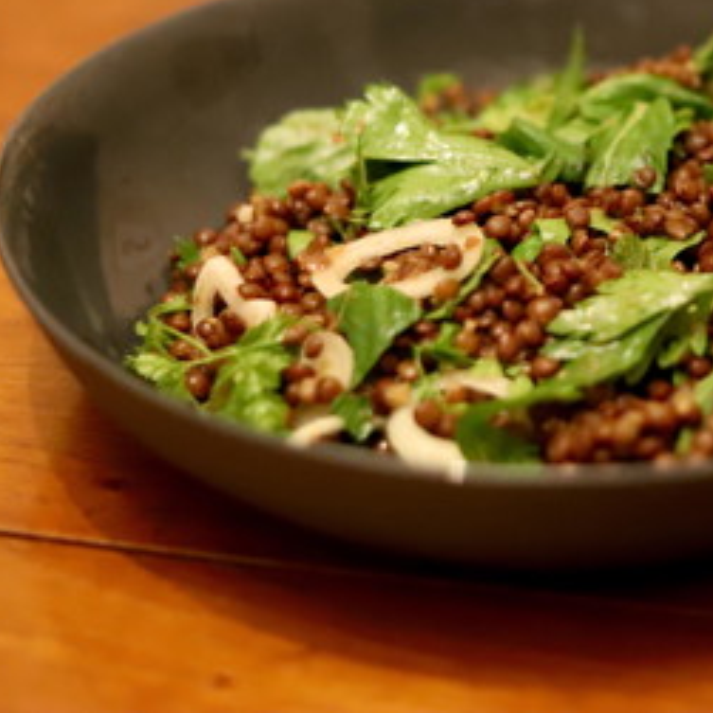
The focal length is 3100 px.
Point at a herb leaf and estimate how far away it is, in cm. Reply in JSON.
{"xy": [302, 151], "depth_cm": 70.4}
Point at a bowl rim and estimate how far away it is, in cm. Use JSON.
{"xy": [558, 472], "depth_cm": 56.2}
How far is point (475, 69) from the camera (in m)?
0.756
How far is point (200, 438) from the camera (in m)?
0.575
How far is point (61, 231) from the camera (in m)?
0.663
